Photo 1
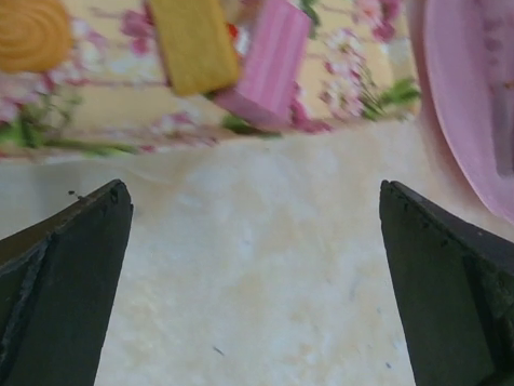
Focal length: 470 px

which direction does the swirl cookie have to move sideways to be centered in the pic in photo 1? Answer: Right
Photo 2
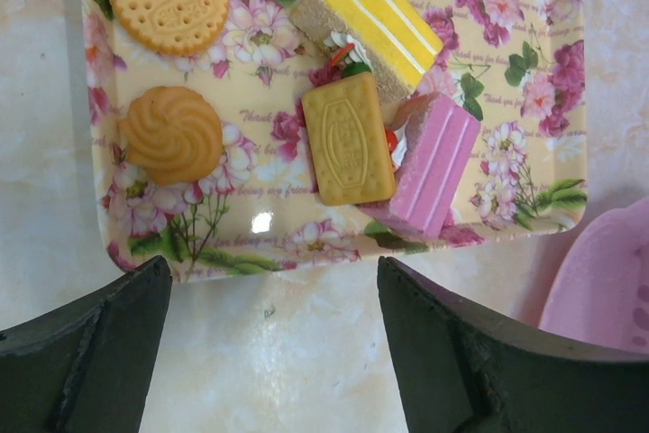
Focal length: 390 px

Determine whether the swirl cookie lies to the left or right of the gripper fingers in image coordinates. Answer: Left
